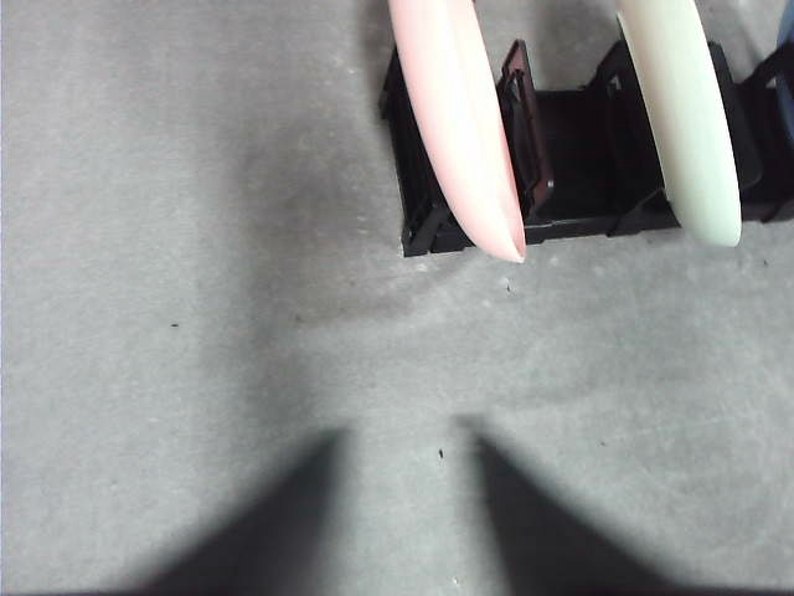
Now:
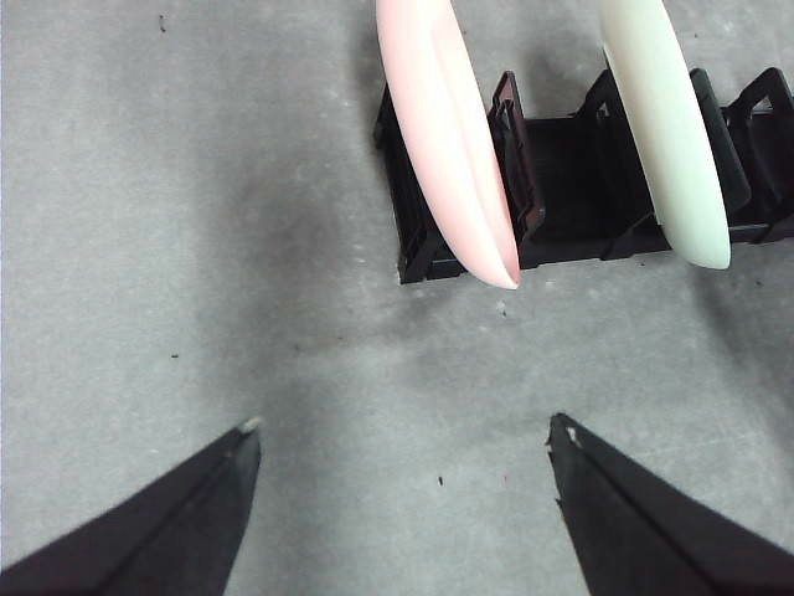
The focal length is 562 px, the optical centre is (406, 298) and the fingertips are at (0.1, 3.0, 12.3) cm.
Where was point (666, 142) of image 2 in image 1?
[681, 115]
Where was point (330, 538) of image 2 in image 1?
[329, 508]
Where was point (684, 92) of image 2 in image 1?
[702, 66]
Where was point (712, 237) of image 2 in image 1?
[723, 216]
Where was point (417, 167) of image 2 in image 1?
[425, 139]
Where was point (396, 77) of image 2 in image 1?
[406, 48]
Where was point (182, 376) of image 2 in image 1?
[182, 346]
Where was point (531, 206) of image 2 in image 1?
[539, 179]
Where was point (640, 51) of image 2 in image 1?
[657, 19]
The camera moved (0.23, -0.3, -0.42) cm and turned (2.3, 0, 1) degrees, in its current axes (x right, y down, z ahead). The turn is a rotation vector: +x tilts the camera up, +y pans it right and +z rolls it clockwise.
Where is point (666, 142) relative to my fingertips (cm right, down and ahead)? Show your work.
Same point in image 1: (681, 115)
Lens distortion: small
Corrected for the turn = (681, 115) rotated by (-2.3, 0, -1) degrees = (675, 135)
Disparity in x = 675 − 666 = 9 px, too small to triangulate
Estimated depth ≈ 28.9 cm
Right of the camera = (x − centre x) × depth / focal length = (666 − 406) × 28.9 / 562 = 13.4 cm
Down from the camera = (y − centre y) × depth / focal length = (142 − 298) × 28.9 / 562 = -8.0 cm
From the fingertips = (right, down, depth) − fingertips = (13.4, -8.0, 28.9) − (0.1, 3.0, 12.3) = (13.3, -11.0, 16.6) cm
Would closing now pinch that exact spot? no
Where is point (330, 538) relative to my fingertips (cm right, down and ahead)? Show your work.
Same point in image 1: (329, 508)
Lens distortion: small
Corrected for the turn = (329, 508) rotated by (-2.3, 0, -1) degrees = (332, 535)
Disparity in y = 535 − 538 = -3 px, too small to triangulate
Estimated depth ≈ 33.0 cm
Right of the camera = (x − centre x) × depth / focal length = (330 − 406) × 33.0 / 562 = -4.5 cm
Down from the camera = (y − centre y) × depth / focal length = (538 − 298) × 33.0 / 562 = 14.1 cm
From the fingertips = (right, down, depth) − fingertips = (-4.5, 14.1, 33.0) − (0.1, 3.0, 12.3) = (-4.6, 11.1, 20.7) cm
Would closing now pinch that exact spot? no
